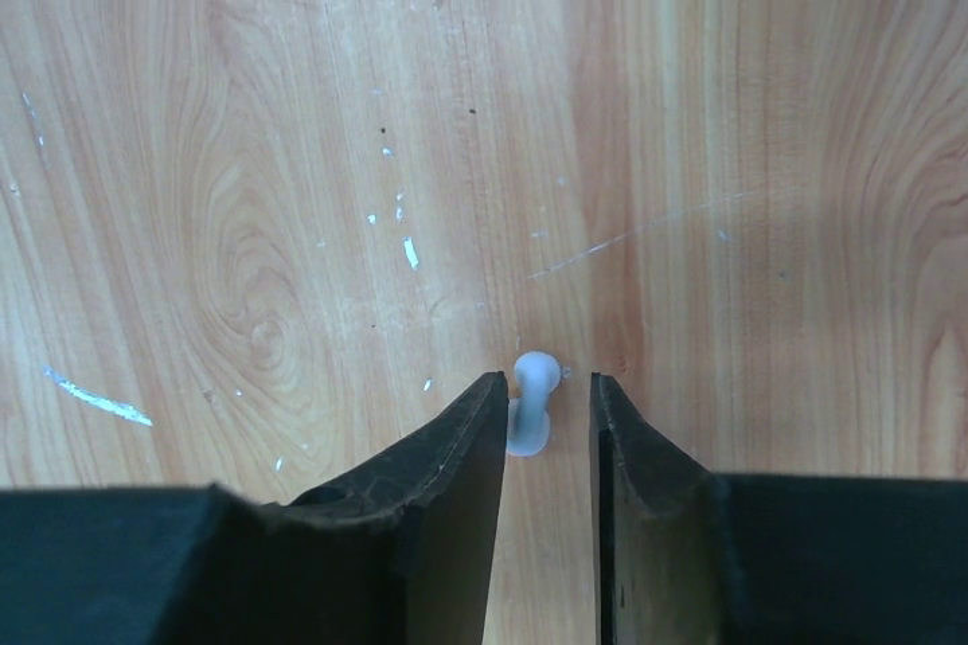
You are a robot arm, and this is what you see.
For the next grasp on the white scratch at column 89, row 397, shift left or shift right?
left
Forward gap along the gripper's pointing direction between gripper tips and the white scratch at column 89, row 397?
0.3 in
